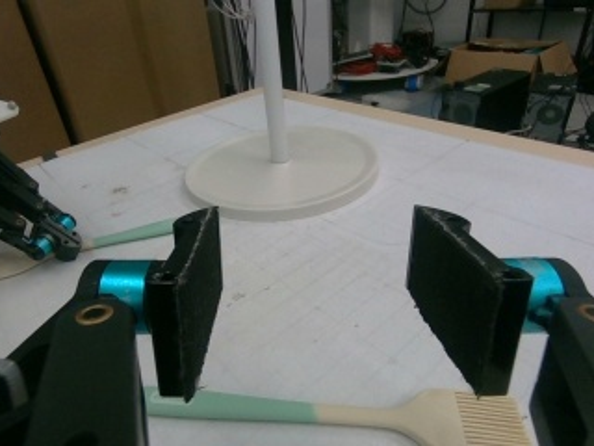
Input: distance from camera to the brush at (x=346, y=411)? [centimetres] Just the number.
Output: 20
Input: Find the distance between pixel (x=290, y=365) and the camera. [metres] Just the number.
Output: 0.23
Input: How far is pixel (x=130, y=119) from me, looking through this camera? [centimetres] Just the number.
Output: 178
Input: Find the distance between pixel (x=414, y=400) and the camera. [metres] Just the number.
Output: 0.20
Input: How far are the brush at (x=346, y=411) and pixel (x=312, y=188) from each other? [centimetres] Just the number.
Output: 22
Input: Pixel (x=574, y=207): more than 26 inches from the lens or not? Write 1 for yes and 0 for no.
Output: 0
